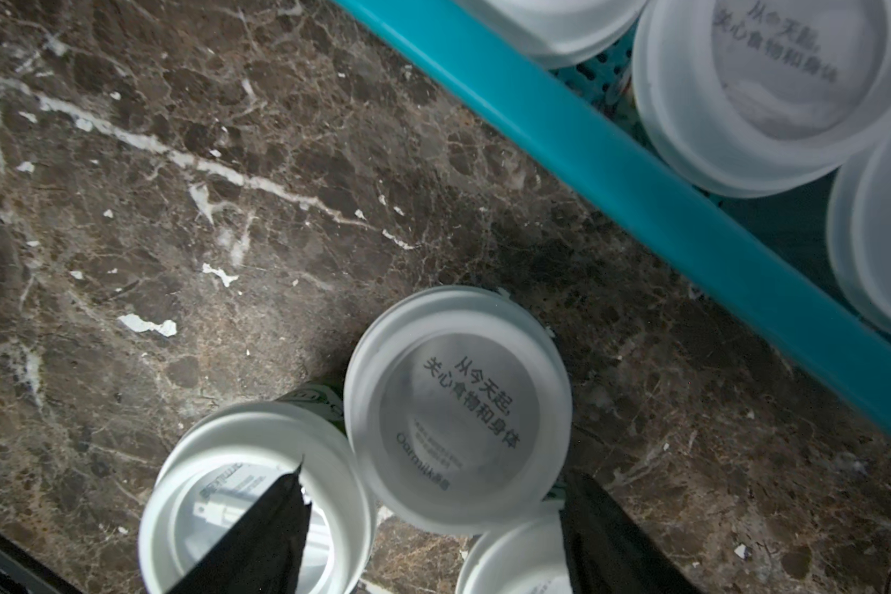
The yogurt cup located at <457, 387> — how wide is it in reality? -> It measures about 2.6 in.
